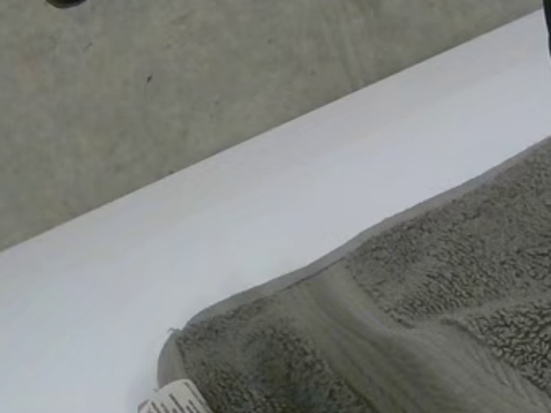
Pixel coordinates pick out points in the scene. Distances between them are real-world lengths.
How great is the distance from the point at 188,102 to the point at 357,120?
0.181 metres

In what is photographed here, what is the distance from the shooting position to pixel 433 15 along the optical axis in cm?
69.9

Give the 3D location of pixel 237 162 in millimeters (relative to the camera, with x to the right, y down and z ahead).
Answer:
(-37, -44, 632)

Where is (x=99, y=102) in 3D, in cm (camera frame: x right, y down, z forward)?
(-17.5, -10.5, 64.4)

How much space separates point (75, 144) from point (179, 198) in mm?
133

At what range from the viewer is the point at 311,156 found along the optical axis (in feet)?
1.840

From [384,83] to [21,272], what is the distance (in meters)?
0.406

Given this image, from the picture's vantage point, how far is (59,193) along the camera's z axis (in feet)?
2.166

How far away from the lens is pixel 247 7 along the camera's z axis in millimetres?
650

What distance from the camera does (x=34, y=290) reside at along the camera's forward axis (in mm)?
523

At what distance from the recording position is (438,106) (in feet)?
1.797

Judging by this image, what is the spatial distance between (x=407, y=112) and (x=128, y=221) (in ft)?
0.898

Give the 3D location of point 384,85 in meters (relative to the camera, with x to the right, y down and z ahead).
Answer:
(0.119, -0.132, 0.678)

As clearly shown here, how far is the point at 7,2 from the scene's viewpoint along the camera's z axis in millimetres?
599

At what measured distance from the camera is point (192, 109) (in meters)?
0.667

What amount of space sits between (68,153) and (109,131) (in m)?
0.045

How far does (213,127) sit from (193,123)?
0.068 feet

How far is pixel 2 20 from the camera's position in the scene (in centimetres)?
60.2
